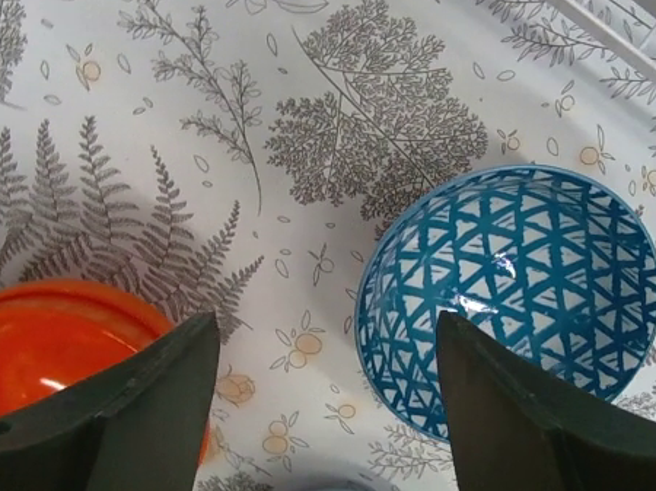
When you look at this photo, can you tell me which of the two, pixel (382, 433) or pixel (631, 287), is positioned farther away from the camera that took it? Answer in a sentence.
Between pixel (382, 433) and pixel (631, 287), the greater distance from the camera belongs to pixel (382, 433).
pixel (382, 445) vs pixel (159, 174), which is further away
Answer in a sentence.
Of pixel (382, 445) and pixel (159, 174), the more remote from the camera is pixel (382, 445).
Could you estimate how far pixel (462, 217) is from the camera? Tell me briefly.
The range from the camera to pixel (462, 217) is 24.8 cm.
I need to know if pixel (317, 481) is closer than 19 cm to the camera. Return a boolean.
False
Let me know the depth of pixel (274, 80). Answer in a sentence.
The distance between the camera and pixel (274, 80) comes out to 24.3 cm.
